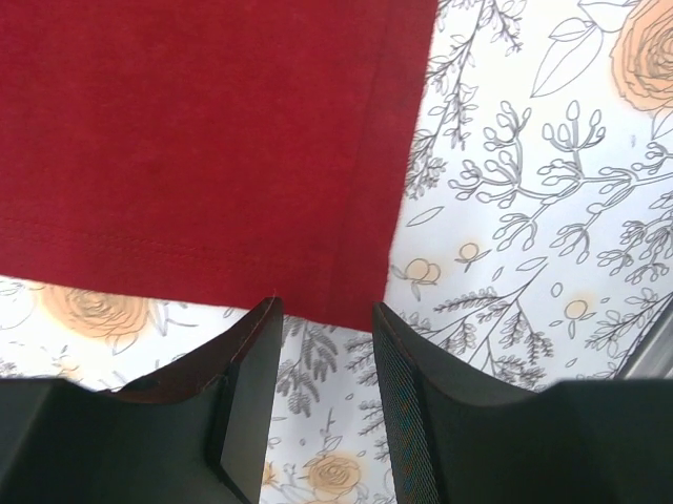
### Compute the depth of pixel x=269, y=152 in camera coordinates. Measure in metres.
~0.140 metres

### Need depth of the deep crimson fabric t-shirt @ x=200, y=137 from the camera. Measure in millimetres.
~137 millimetres

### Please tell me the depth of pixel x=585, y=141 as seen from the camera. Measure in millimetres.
~140 millimetres

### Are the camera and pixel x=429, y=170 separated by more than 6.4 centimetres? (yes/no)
Yes

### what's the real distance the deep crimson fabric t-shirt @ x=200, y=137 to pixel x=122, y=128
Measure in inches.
~1.0 inches

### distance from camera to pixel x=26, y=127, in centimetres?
~13.5 centimetres

